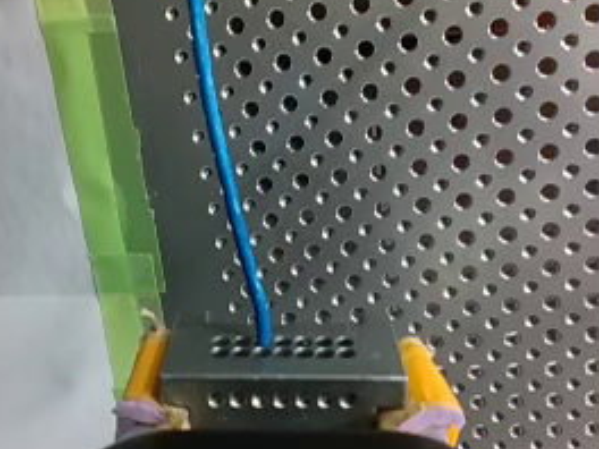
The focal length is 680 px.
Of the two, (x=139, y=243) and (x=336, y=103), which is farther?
(x=139, y=243)

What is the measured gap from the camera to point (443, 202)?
35.0 centimetres

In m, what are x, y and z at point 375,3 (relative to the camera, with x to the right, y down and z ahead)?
(0.035, -0.101, 0.322)

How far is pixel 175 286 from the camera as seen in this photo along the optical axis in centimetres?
39.0

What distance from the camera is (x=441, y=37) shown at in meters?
0.32

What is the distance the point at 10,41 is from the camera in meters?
0.36

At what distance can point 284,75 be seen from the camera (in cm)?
33.9

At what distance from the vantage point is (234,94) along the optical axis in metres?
0.35

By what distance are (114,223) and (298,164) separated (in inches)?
4.39

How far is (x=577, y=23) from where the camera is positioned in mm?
313

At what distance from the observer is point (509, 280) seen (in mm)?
359

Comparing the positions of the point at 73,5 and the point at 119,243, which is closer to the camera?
the point at 73,5

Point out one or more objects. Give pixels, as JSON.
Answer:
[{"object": "grey perforated connector block", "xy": [280, 361]}]

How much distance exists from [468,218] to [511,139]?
0.145 feet

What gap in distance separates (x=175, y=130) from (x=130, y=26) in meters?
0.06

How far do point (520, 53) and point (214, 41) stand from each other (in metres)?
0.14

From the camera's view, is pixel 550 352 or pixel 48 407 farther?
pixel 48 407

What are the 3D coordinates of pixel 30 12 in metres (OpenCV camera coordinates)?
(-0.137, -0.107, 0.349)
